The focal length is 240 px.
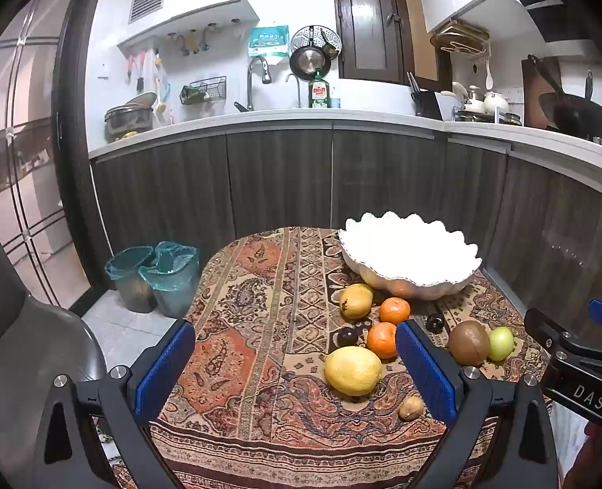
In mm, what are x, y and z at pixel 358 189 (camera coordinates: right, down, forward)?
(218, -207, 889)

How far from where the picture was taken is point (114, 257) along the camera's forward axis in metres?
0.968

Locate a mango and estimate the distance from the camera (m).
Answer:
(356, 300), 0.331 m

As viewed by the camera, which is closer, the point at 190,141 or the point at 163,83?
the point at 190,141

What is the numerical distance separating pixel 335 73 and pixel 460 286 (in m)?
1.346

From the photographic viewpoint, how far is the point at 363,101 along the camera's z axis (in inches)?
46.72

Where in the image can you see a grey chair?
[29,351]

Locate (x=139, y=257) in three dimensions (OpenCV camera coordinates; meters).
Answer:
(-0.811, 0.060, 1.029)

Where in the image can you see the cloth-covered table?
(258, 299)

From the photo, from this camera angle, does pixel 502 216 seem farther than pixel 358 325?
Yes

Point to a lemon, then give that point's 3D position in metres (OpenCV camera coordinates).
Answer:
[353, 371], at (0.052, 0.123, 0.211)

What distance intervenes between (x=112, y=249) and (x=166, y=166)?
2.228 feet

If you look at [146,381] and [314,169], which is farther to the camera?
[314,169]

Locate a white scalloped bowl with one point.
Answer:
(409, 252)

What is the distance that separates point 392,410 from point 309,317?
0.177 m

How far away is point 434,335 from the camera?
298mm

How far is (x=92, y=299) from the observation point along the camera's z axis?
1.002 metres

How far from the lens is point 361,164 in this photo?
84.7 centimetres

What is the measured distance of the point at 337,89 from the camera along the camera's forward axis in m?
1.168

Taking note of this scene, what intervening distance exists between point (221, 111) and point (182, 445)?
155.0 cm

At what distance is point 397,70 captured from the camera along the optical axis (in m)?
1.108

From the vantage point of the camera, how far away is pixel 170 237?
1049mm
